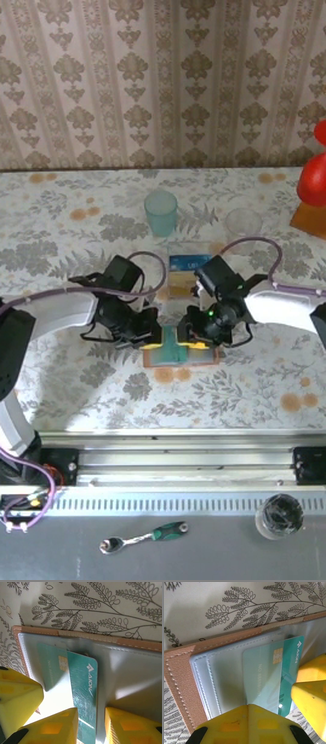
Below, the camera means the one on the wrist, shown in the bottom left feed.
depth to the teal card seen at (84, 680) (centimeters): 8.7
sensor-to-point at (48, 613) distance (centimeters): 9.7
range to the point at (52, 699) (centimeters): 12.5
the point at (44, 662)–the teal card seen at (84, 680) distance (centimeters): 4.1
